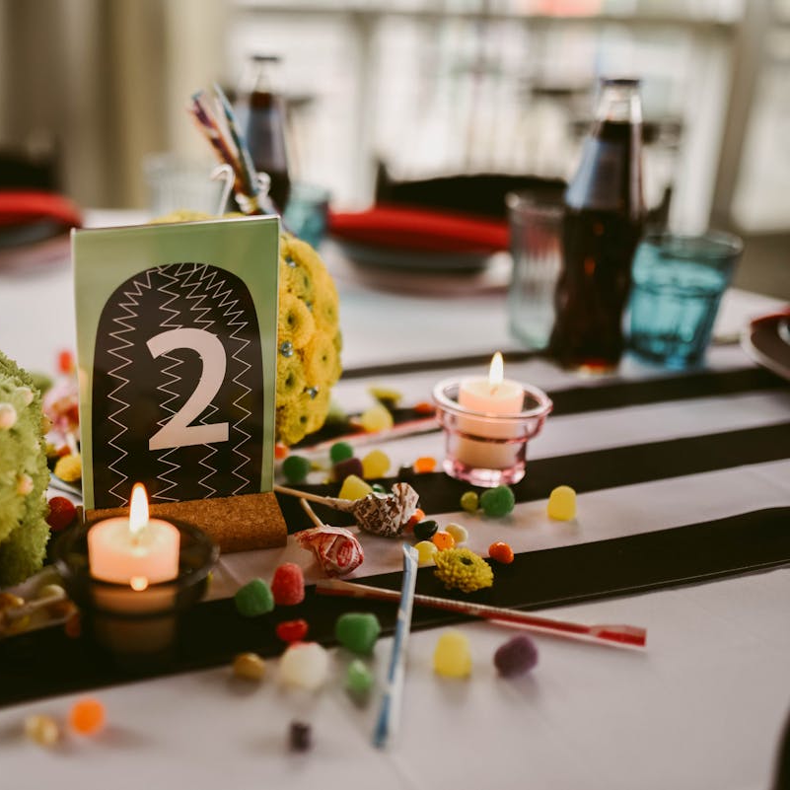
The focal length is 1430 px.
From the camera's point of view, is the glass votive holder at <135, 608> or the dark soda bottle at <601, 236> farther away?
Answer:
The dark soda bottle is further away.
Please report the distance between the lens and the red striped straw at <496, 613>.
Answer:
Estimated at 25 in.
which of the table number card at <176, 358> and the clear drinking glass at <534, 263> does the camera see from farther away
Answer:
Looks like the clear drinking glass.
